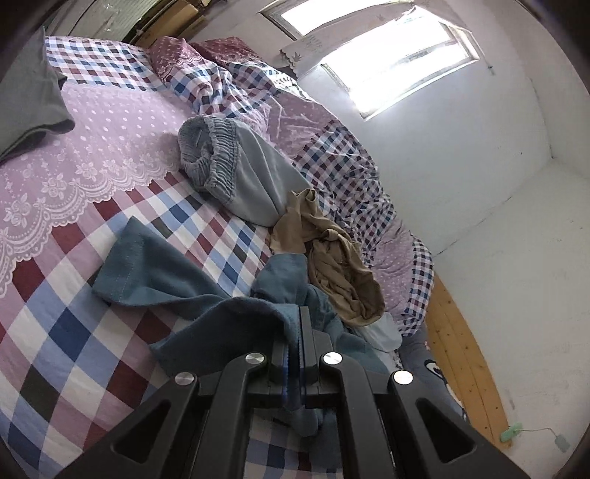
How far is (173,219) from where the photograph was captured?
0.770ft

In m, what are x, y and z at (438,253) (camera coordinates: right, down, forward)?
(1.190, -0.015, 1.540)

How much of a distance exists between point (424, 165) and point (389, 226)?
23.76 inches

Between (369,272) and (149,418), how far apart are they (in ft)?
1.688

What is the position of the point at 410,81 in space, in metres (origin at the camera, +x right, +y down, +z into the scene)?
(0.762, -1.111, 0.969)

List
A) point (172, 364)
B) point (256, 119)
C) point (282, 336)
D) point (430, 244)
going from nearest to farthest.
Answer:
1. point (282, 336)
2. point (172, 364)
3. point (256, 119)
4. point (430, 244)

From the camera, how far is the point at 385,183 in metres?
1.294

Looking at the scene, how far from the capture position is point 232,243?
320 mm

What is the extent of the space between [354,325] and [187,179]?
1.435 ft

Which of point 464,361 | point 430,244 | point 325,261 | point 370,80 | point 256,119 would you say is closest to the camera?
point 325,261

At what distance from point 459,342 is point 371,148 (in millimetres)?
1249

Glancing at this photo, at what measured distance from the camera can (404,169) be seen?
4.047 feet

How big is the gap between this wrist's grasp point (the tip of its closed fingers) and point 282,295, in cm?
14.9

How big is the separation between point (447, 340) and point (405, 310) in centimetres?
52.5

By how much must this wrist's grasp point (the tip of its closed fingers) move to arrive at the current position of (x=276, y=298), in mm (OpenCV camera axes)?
(-17, 18, 142)

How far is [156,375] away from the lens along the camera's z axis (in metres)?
0.121

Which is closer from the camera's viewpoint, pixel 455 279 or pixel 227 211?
pixel 227 211

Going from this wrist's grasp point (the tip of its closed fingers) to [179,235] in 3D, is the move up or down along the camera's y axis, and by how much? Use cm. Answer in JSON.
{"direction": "up", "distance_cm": 5.7}

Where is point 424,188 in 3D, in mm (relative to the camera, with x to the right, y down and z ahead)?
(903, -451, 1285)

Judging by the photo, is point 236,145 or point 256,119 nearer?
point 236,145

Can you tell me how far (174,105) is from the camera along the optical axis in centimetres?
39.4

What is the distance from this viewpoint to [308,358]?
0.076m

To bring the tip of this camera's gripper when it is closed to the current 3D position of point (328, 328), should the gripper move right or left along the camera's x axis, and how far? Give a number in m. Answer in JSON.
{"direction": "right", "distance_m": 0.059}

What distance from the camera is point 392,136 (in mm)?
1130

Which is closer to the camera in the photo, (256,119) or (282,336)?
(282,336)

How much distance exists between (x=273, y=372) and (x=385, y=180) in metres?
1.446

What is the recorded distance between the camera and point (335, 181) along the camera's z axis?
31.99 inches
